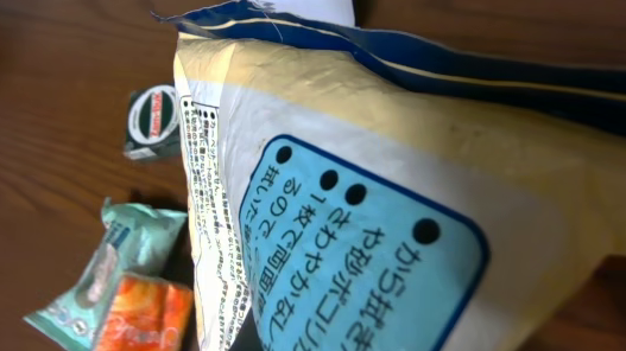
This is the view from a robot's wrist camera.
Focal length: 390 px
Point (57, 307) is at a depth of 0.275 metres.
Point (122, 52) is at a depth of 0.387 metres.
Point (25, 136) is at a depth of 0.387 metres.
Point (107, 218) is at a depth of 0.288 metres.
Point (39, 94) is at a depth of 0.402 metres.
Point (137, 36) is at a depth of 0.390 metres.
